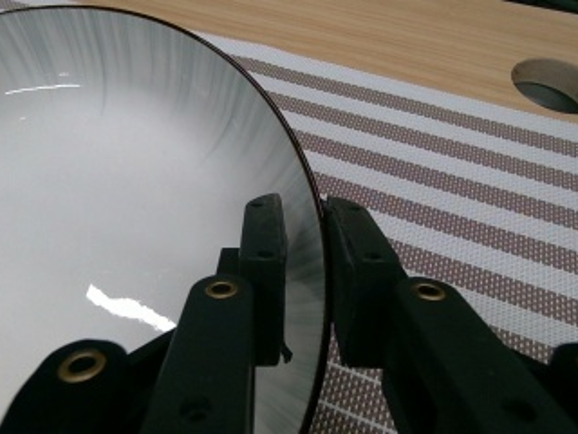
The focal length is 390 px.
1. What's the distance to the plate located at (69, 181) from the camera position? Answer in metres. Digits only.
0.137
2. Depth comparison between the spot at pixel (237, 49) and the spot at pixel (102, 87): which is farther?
spot at pixel (237, 49)
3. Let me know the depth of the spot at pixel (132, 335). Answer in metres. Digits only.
0.110
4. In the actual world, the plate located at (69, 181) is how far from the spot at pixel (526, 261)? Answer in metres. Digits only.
0.179
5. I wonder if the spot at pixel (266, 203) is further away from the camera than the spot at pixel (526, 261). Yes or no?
no
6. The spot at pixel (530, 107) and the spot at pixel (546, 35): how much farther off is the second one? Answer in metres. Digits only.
0.041
